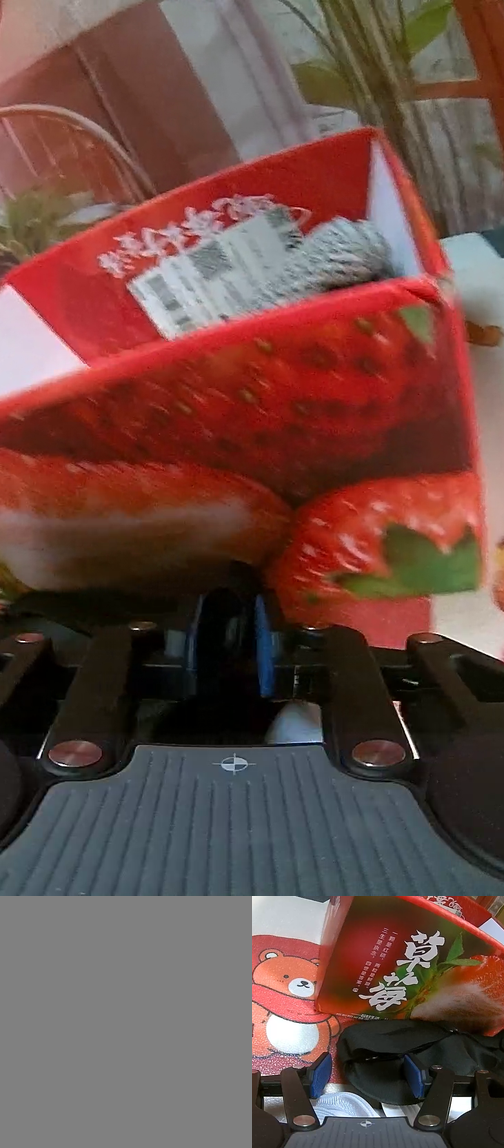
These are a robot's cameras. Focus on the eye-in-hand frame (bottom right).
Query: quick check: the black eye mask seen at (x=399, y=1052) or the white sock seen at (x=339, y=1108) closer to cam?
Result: The white sock.
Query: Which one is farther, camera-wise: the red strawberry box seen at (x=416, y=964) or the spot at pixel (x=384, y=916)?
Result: The red strawberry box seen at (x=416, y=964).
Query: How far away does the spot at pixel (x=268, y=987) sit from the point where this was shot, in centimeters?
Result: 18.6cm.
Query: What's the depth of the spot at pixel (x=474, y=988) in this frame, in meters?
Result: 0.187m.
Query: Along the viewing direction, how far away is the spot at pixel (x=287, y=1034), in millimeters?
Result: 167mm.
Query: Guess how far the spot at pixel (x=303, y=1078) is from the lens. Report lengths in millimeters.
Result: 98mm.
